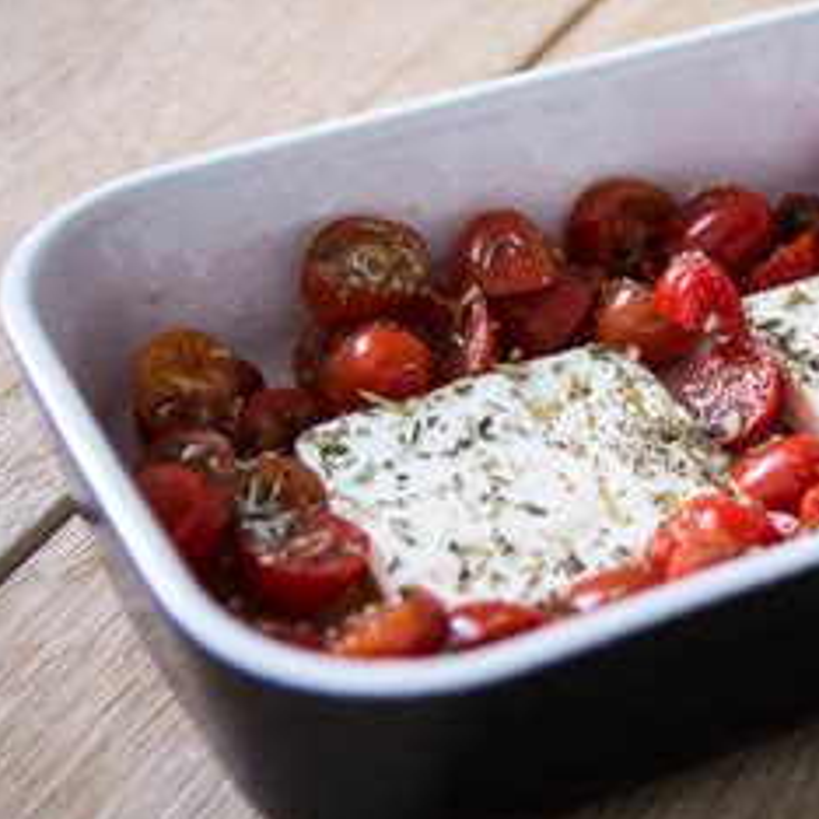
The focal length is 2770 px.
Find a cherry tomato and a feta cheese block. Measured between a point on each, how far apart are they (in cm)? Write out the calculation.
Cherry tomato: at (365, 271), depth ~ 63.2 cm
Feta cheese block: at (516, 474), depth ~ 59.3 cm
Offset across the image ~ 5.8 cm
Depth offset = 63.2 - 59.3 = 3.9 cm
Straight-line distance = sqrt(offset across the image**2 + depth offset**2) = sqrt(5.8**2 + 3.9**2) = 7.0 cm
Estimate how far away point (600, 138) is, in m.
0.666
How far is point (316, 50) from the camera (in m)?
0.824
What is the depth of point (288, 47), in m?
0.825
